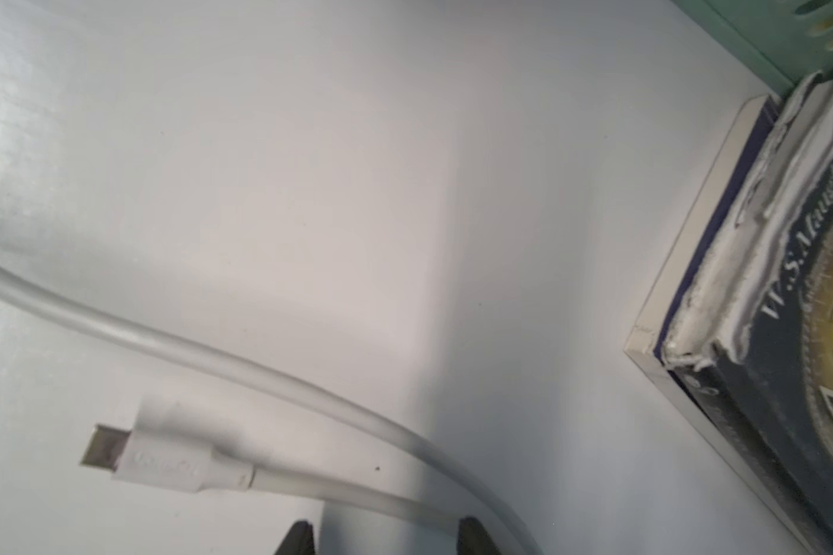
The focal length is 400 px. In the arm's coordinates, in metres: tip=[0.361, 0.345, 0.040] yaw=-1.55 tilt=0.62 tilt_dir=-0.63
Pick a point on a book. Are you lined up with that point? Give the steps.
Book: at (797, 343)
Going straight down, the gripper lands at: (343, 491)
Gap right in the image ≈ 0.171 m
Gap up in the image ≈ 0.041 m
Image right, in the arm's axes = (cos(yaw), sin(yaw)) = (cos(-1.55), sin(-1.55)) = (0.021, -1.000)
Image up, in the arm's axes = (-sin(yaw), cos(yaw)) = (1.000, 0.021)
Move = gap right · image right + gap up · image up = 0.171 · (0.021, -1.000) + 0.041 · (1.000, 0.021) = (0.045, -0.170) m
Goal = tip + move = (0.361, 0.345) + (0.045, -0.170) = (0.406, 0.175) m
Length of the move = √(0.045² + (-0.170)²) = 0.176 m
Lined up (within 0.02 m)? 0.176 ≥ 0.02, so no
